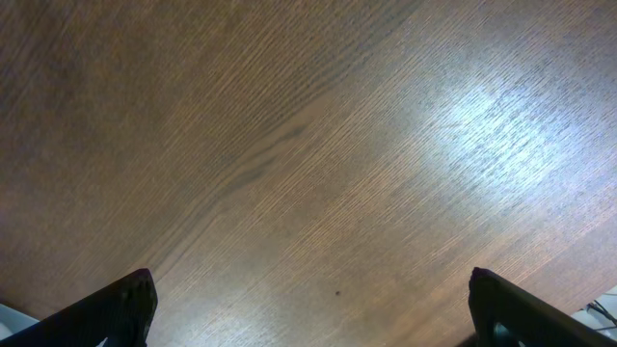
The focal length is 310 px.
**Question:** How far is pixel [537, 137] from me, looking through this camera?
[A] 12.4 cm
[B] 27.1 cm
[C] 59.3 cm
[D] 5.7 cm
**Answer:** [B]

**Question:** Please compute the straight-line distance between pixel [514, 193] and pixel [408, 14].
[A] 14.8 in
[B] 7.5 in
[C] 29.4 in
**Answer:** [B]

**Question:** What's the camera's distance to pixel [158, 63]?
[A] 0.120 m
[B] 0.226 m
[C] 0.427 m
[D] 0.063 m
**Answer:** [B]

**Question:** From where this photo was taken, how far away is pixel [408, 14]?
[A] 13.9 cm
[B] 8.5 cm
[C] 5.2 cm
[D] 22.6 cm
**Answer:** [D]

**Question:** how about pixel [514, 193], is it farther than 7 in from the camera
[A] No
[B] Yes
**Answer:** [B]

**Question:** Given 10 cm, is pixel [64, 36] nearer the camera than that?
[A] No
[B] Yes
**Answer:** [A]

